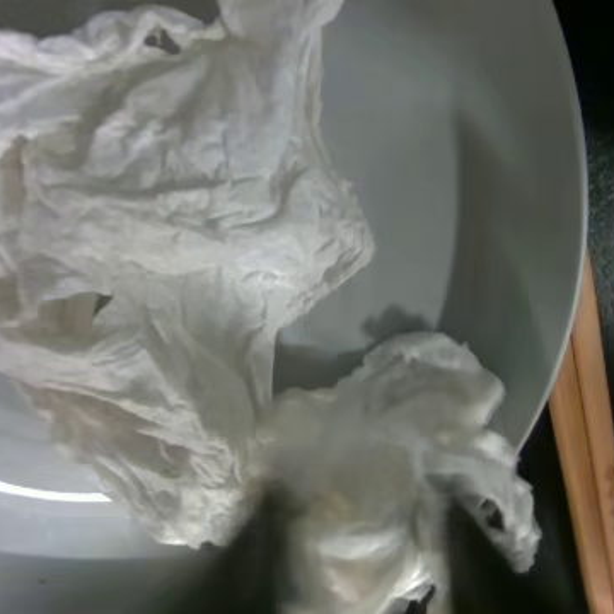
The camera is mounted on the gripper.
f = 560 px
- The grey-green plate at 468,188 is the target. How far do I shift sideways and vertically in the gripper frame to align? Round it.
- You'd move 2 centimeters right and 4 centimeters up.
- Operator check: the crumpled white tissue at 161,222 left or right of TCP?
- It's left for the crumpled white tissue at 161,222.
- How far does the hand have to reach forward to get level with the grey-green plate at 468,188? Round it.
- 4 centimeters from the fingertips.
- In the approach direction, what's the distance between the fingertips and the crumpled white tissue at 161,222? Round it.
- 2 centimeters along the approach axis.
